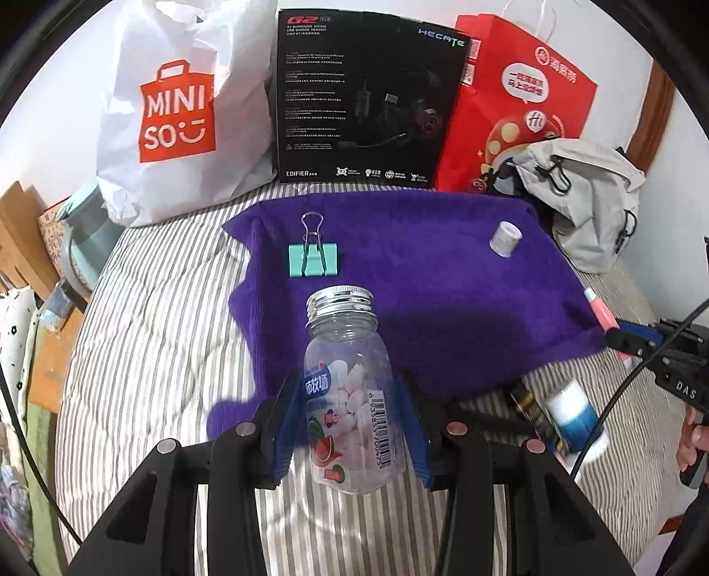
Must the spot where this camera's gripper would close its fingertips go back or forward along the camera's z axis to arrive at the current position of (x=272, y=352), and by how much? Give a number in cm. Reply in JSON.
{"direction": "forward", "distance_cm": 3.6}

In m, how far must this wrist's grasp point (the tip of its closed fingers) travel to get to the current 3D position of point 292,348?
0.07

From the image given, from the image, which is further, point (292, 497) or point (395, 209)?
point (395, 209)

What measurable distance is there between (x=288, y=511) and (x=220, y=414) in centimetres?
7.9

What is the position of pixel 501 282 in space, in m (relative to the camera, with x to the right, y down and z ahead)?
(0.158, -0.026, 0.253)

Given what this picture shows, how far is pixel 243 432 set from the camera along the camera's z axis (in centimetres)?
7.1

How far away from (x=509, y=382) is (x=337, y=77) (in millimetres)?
340

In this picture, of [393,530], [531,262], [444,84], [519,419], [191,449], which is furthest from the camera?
[531,262]

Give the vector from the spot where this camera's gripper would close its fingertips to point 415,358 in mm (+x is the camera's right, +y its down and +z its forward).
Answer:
(49, 4, 68)

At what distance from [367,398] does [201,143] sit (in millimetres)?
264

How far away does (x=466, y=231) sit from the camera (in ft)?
0.96

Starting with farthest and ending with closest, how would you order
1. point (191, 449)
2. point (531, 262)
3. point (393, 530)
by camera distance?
point (531, 262)
point (393, 530)
point (191, 449)

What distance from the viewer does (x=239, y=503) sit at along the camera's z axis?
0.05 m

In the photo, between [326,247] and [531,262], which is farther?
[531,262]

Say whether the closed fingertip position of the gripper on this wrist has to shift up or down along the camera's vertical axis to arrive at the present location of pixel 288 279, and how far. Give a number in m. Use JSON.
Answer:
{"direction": "up", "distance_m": 0.058}

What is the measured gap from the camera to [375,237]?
27.0 centimetres

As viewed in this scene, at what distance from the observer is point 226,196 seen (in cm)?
27.6

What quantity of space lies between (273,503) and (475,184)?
413mm

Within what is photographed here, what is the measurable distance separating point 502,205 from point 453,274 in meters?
0.14

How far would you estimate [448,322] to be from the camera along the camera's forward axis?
21.9 cm

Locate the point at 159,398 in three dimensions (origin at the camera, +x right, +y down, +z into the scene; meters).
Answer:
(-0.148, 0.071, 0.165)

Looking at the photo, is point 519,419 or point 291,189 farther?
point 291,189

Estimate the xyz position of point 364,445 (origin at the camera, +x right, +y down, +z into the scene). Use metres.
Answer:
(0.006, 0.051, 0.092)

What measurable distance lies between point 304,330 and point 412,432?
0.14m

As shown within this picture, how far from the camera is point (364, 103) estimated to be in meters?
0.24

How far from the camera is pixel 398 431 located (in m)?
0.10

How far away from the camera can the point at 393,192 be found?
267 mm
